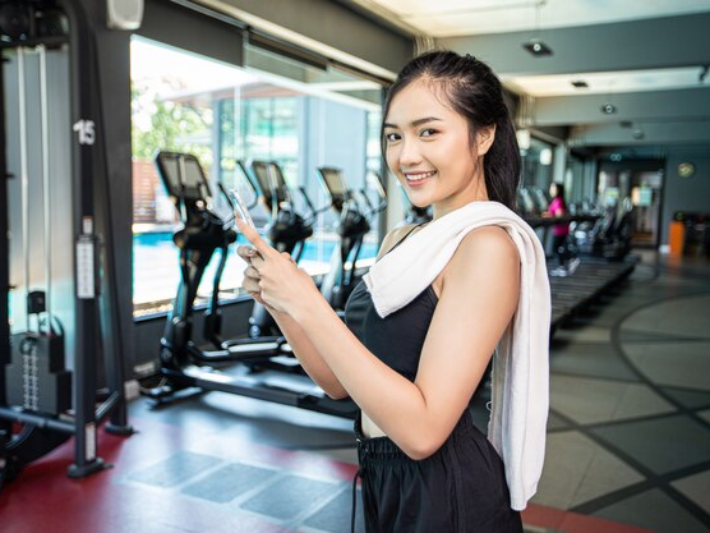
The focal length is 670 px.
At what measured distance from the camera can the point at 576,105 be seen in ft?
40.5

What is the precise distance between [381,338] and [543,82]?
440 inches

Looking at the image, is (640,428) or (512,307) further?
(640,428)

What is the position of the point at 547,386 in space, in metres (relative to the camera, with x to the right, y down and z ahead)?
(0.32, 0.20, 1.11)

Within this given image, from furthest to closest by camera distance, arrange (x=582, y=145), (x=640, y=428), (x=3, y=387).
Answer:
(x=582, y=145), (x=640, y=428), (x=3, y=387)

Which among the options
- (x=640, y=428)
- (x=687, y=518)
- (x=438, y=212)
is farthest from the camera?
(x=640, y=428)

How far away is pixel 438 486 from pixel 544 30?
25.5 feet

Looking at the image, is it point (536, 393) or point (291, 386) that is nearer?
point (536, 393)

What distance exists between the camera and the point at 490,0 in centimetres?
670

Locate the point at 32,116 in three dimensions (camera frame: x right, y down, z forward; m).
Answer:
(-1.95, -0.90, 4.04)

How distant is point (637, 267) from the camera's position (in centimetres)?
1403

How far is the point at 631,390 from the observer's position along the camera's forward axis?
4.96m

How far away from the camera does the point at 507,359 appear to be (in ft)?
3.60

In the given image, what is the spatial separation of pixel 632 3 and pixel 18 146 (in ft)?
19.3

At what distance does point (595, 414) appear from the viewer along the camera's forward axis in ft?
14.4

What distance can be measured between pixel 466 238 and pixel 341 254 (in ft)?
17.3

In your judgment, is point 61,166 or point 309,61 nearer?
point 61,166

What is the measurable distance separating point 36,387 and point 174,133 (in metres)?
3.02

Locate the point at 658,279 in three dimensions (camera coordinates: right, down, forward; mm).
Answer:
(5485, 231, 11976)

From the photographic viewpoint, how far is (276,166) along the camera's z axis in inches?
208

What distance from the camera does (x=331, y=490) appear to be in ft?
10.4

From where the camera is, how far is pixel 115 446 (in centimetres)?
367

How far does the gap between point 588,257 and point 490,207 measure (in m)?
12.3
